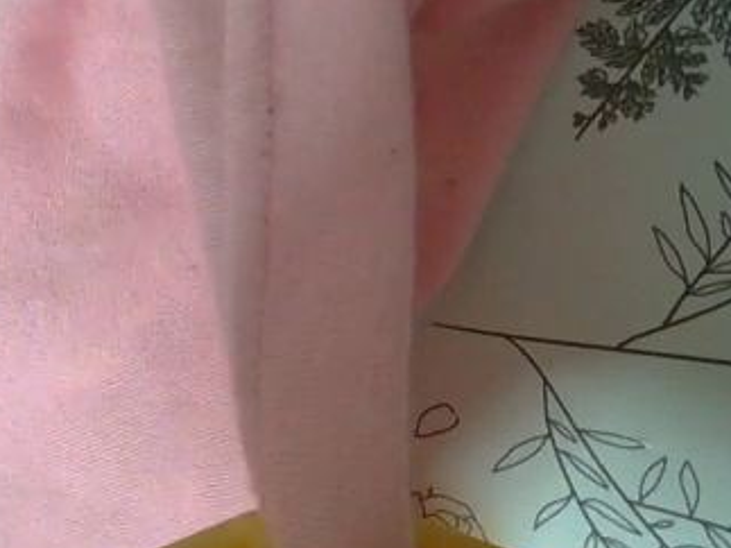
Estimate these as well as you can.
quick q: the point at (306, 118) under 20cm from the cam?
yes
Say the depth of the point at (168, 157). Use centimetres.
12.0cm, roughly.
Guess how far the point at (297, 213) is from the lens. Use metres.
I'd estimate 0.076m.
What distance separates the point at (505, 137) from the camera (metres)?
About 0.113m from the camera.
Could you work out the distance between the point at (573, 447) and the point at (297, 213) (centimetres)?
About 5.8cm.
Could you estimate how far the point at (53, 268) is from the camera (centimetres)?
I'd say 12.5cm.
